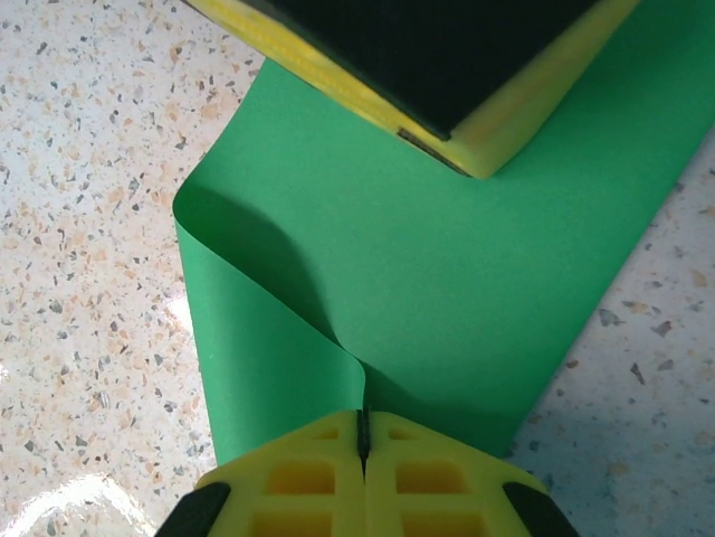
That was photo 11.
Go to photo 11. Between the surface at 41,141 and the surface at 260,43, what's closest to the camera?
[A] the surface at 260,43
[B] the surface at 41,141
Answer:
[A] the surface at 260,43
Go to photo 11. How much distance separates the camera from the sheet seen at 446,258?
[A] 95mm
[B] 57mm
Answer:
[A] 95mm
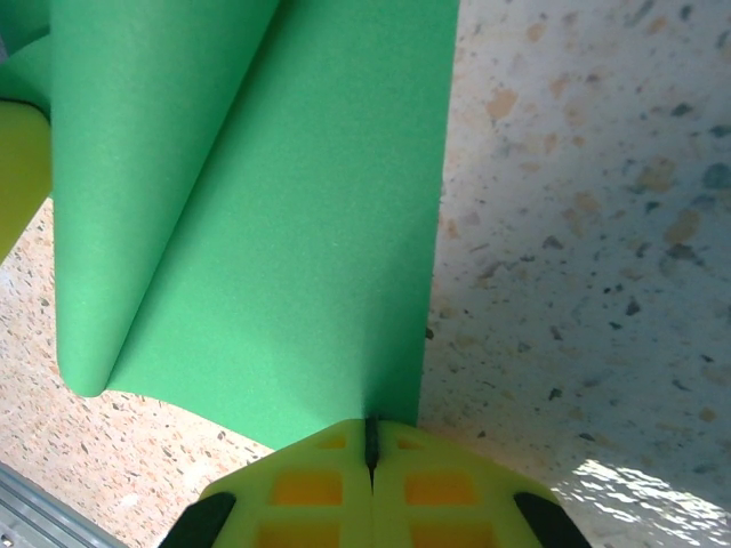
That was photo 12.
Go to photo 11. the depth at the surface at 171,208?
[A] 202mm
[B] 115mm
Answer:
[B] 115mm
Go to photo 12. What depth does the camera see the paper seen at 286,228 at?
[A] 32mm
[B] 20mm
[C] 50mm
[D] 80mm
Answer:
[D] 80mm
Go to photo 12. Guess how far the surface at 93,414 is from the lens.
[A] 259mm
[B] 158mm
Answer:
[B] 158mm
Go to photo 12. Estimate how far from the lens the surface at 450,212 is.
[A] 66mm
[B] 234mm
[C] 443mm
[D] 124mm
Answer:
[A] 66mm
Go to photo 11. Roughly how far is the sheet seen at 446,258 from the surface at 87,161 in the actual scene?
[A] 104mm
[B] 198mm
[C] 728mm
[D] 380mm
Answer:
[A] 104mm
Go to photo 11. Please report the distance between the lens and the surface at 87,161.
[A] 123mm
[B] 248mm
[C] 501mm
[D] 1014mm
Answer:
[A] 123mm
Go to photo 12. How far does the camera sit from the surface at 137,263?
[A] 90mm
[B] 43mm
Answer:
[A] 90mm
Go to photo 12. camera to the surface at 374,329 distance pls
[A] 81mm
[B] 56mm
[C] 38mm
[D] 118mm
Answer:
[A] 81mm
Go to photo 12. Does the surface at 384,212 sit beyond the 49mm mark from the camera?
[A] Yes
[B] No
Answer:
[A] Yes
